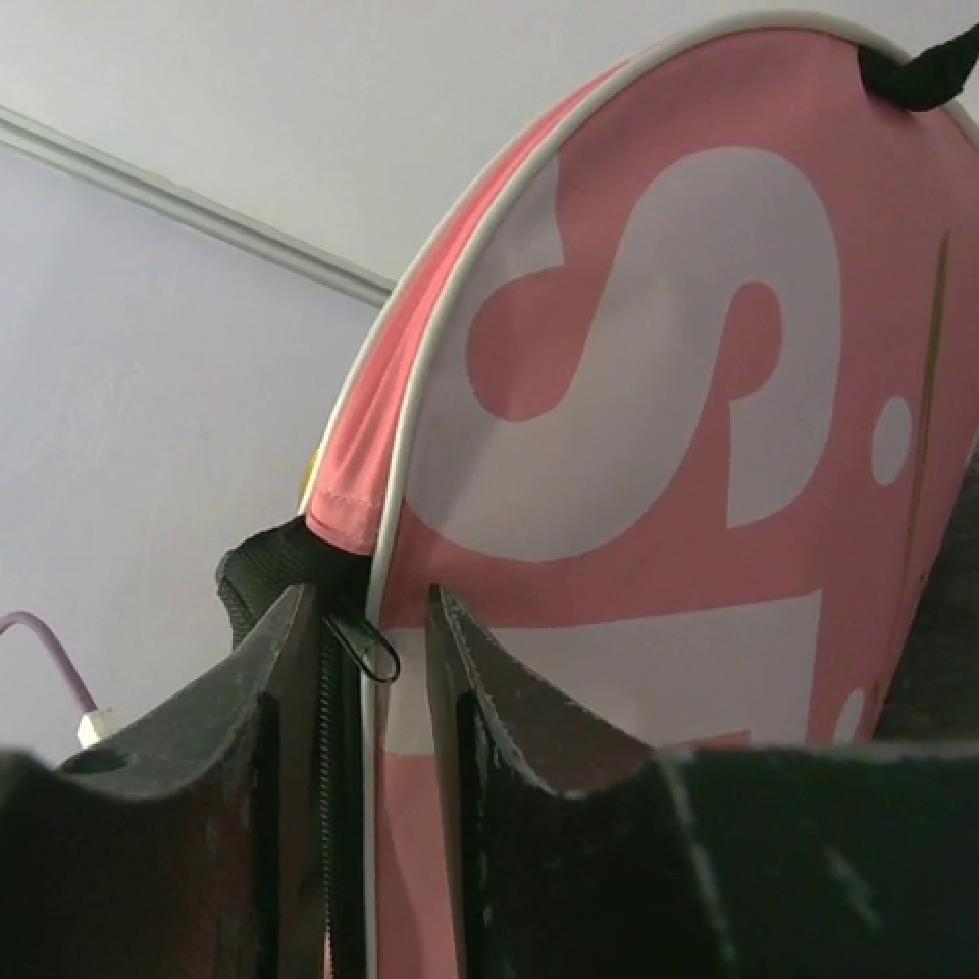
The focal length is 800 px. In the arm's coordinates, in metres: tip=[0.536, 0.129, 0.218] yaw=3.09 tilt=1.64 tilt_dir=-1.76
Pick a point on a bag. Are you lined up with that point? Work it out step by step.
Bag: pixel (661, 406)
Spot straight below the gripper: (373, 603)
Error right in the image ≈ 0.041 m
Error up in the image ≈ 0.047 m
Image right, in the arm's axes = (cos(yaw), sin(yaw)) = (cos(3.09), sin(3.09)) = (-0.999, 0.052)
Image up, in the arm's axes = (-sin(yaw), cos(yaw)) = (-0.052, -0.999)
Move = error right × image right + error up × image up = 0.041 × (-0.999, 0.052) + 0.047 × (-0.052, -0.999) = (-0.043, -0.045) m
Target = tip + move = (0.536, 0.129) + (-0.043, -0.045) = (0.493, 0.084) m
Distance to move = √((-0.043)² + (-0.045)²) = 0.062 m
Lined up (within 0.02 m)? 0.062 ≥ 0.02, so no
